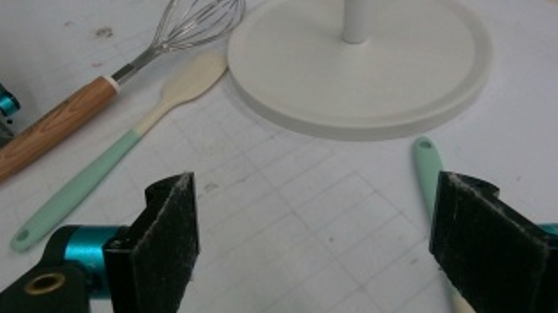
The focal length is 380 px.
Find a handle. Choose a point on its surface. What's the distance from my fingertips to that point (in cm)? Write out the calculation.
Where the fingertips would meet: at (306, 212), depth ≈ 11.2 cm
Handle: at (73, 112), depth ≈ 27.5 cm
Forward = object depth - fingertip depth = 27.5 - 11.2 = 16.3 cm
Right of the fingertips ≈ -15.5 cm
Down from the fingertips ≈ -6.0 cm
Total distance = √(forward² + right² + down²) = √(16.3² + (-15.5)² + (-6.0)²) = 23.3 cm
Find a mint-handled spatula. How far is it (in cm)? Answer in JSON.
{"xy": [202, 73], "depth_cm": 31.1}
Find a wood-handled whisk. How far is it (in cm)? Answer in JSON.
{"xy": [203, 13], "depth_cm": 37.8}
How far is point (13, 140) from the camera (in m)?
0.26
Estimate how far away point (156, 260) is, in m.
0.08
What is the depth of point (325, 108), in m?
0.26
